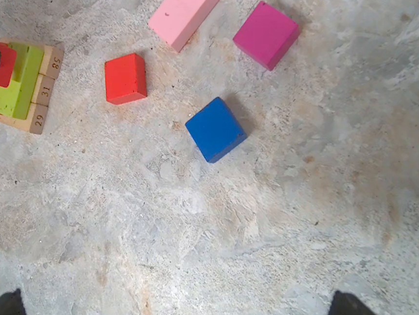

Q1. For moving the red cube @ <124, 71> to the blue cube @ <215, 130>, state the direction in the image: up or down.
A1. down

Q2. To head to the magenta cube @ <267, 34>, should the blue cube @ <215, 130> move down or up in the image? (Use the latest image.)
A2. up

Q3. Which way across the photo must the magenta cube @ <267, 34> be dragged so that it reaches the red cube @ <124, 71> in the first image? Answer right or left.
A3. left

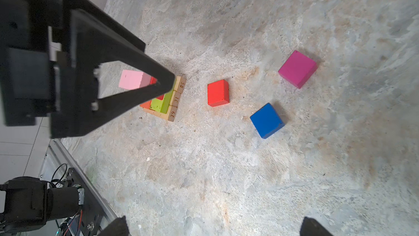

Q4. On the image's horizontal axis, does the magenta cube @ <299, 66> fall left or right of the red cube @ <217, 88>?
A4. right

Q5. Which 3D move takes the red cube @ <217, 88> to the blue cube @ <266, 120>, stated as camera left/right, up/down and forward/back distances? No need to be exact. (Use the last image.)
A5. right: 2 inches, then down: 2 inches, then back: 2 inches

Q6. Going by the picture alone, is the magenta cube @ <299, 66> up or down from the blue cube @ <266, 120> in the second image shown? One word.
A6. up

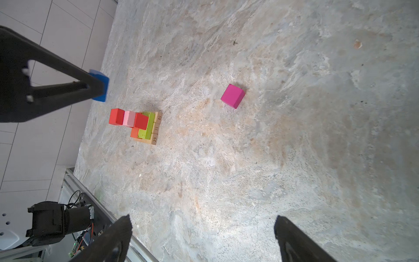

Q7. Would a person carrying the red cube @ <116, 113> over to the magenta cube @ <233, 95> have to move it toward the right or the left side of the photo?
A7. right

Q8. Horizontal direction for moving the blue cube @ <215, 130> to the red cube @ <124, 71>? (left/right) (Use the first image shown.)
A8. left

